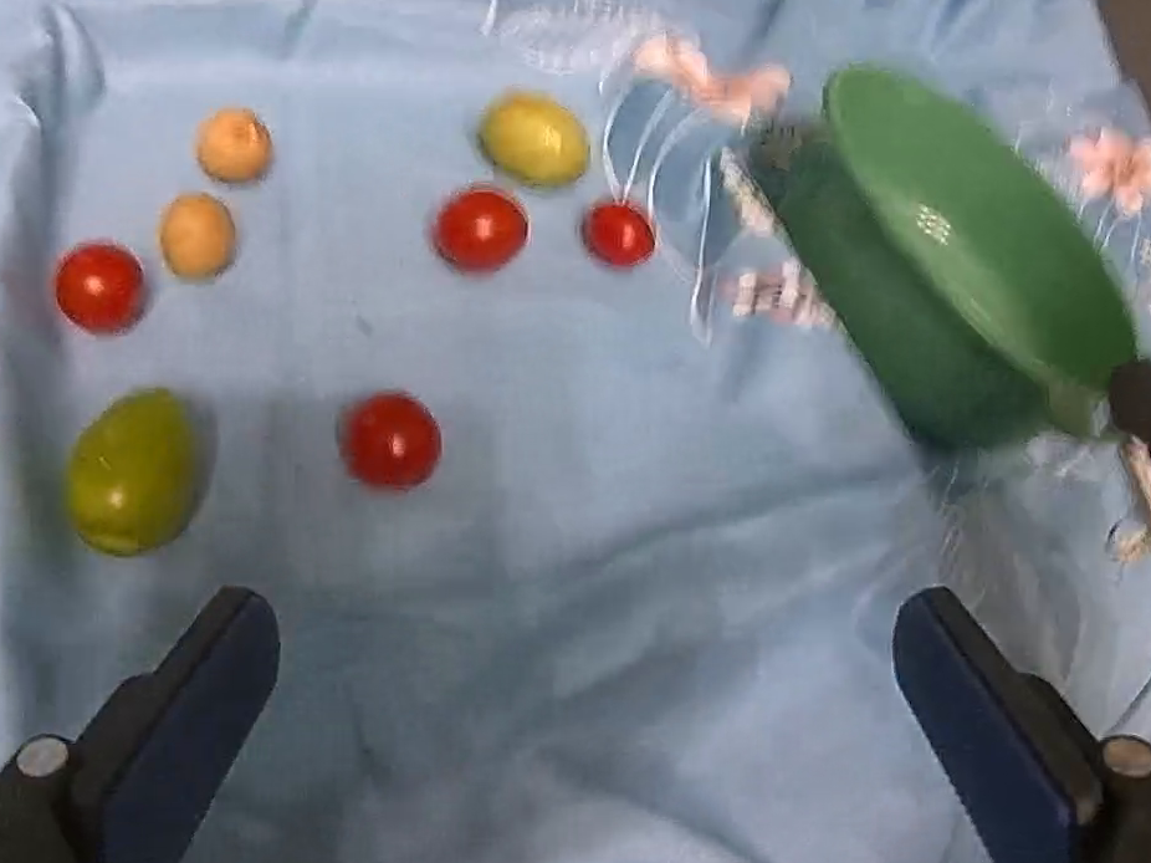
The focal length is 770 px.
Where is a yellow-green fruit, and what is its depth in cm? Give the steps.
Position in the image: (533, 138)
Endpoints: (485, 115), (586, 165)
Span in the image = sqrt((586 - 485)^2 + (165 - 115)^2) = 113 px
True span: about 4.6 cm
Depth = focal length * true span / span in the image = 770 * 4.6 / 113 = 31.3 cm
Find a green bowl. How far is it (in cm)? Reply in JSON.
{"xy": [893, 233], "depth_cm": 25.8}
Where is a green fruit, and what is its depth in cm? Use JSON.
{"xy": [133, 469], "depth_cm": 15.6}
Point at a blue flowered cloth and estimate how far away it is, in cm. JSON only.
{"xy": [582, 800], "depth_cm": 16.4}
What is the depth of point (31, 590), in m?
0.134
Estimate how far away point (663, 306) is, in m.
0.299
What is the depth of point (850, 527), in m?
0.232
